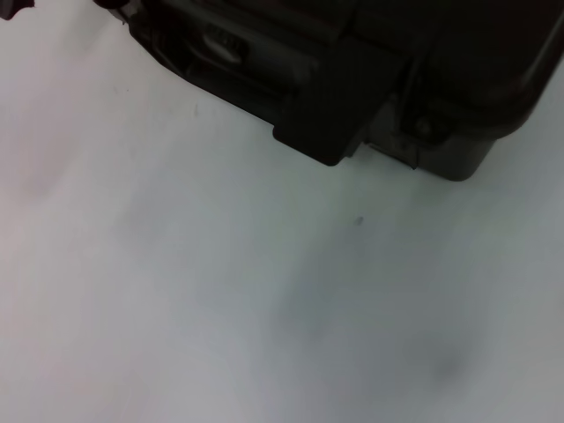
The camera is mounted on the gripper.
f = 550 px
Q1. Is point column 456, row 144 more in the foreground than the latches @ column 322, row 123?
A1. Nope.

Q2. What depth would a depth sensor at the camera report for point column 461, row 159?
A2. 0.241 metres.

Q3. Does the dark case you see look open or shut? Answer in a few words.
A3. It looks shut.

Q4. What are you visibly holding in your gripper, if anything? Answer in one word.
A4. Nothing

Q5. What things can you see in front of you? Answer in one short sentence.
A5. I can see part of a black hard case on a pale, whitish surface.

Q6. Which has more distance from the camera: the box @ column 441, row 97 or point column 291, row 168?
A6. Point column 291, row 168.

